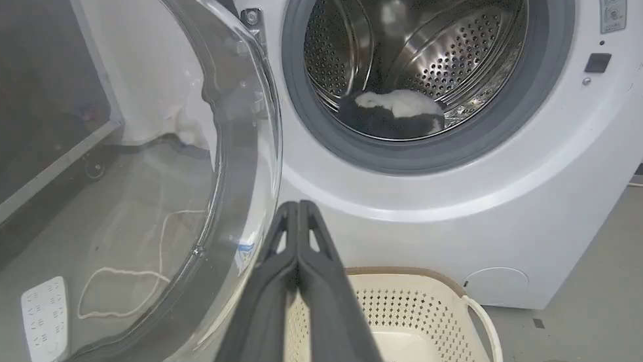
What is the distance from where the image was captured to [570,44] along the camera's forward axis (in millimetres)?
372

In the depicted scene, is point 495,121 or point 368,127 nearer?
point 495,121

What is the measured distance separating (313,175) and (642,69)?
1.387 feet

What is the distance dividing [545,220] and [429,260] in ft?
0.607

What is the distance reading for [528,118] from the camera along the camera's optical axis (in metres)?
0.431

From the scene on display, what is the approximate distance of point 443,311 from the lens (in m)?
0.548

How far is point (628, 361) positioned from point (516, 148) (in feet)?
1.549

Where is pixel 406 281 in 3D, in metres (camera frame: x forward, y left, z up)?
(0.562, -0.146, -0.175)

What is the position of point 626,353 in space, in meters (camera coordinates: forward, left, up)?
(0.571, -0.554, -0.312)

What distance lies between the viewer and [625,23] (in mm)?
354

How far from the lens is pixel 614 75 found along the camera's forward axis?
385 millimetres

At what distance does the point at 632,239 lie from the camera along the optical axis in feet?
2.604

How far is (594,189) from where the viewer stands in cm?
45.4

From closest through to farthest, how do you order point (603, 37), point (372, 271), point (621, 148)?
point (603, 37), point (621, 148), point (372, 271)

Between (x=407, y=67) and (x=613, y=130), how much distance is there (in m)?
0.433

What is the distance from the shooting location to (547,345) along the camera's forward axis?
23.38 inches

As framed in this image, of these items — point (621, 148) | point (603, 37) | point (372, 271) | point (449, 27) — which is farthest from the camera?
point (449, 27)

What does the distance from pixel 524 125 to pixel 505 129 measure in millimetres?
24

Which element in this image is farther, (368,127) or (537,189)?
(368,127)

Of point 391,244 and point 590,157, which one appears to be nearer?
point 590,157

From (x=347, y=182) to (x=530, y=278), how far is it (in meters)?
0.371

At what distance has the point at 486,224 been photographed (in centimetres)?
51.3

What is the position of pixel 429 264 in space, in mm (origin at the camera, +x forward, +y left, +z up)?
(581, -192, -151)
